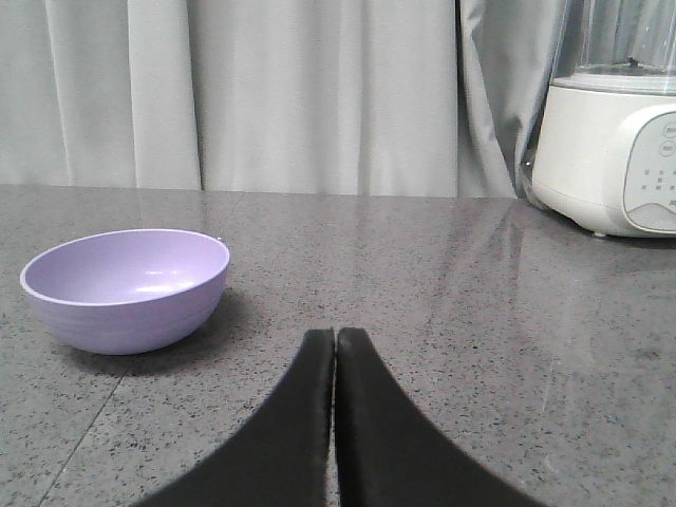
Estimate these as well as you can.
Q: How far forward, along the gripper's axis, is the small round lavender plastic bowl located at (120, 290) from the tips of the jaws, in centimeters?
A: Roughly 26.7cm.
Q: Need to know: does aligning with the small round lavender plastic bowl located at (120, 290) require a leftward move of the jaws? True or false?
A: true
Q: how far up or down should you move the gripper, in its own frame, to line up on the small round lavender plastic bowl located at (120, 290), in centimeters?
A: 11.5cm down.
